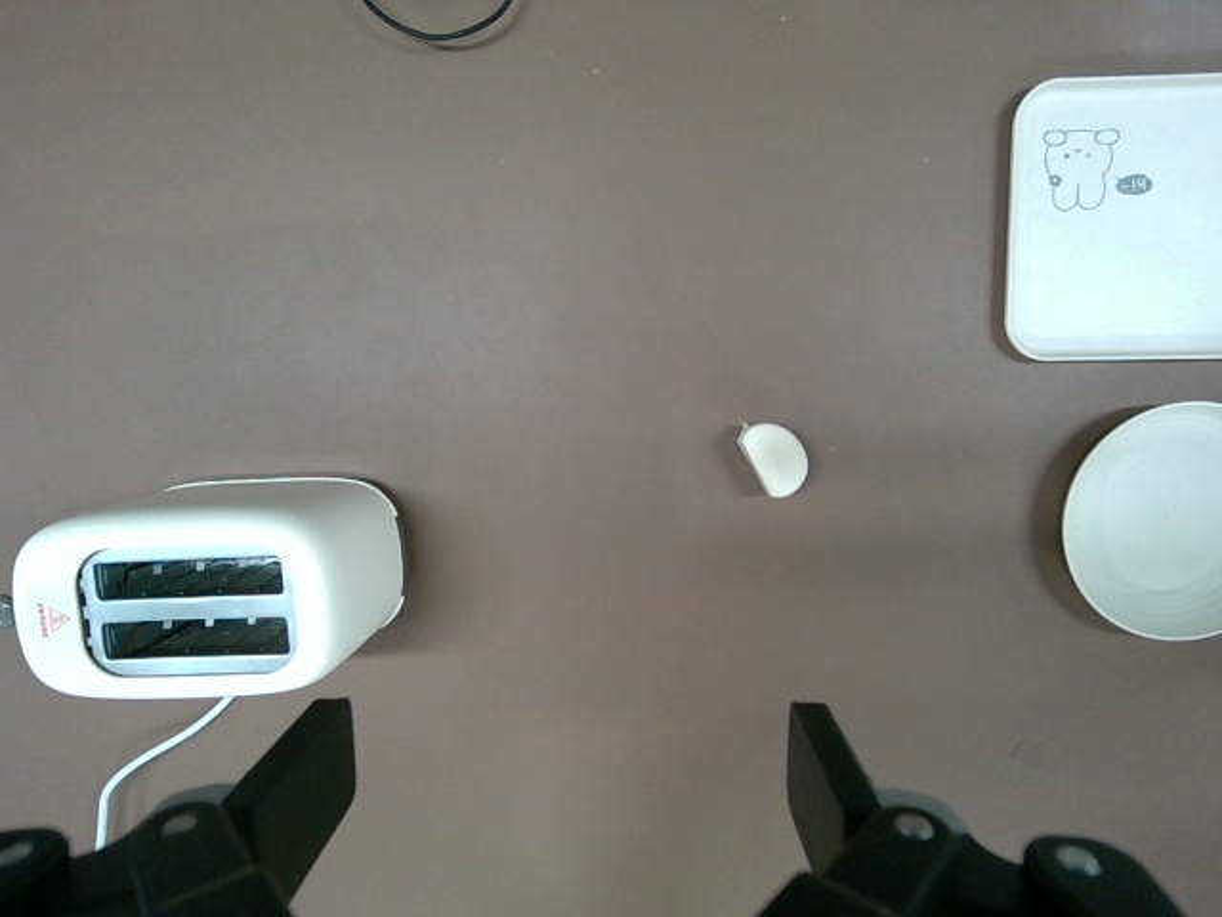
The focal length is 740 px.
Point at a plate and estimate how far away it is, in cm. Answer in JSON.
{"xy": [1142, 505], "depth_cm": 62.0}
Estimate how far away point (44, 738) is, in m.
0.670
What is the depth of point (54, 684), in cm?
50.2
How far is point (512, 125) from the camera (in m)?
0.604
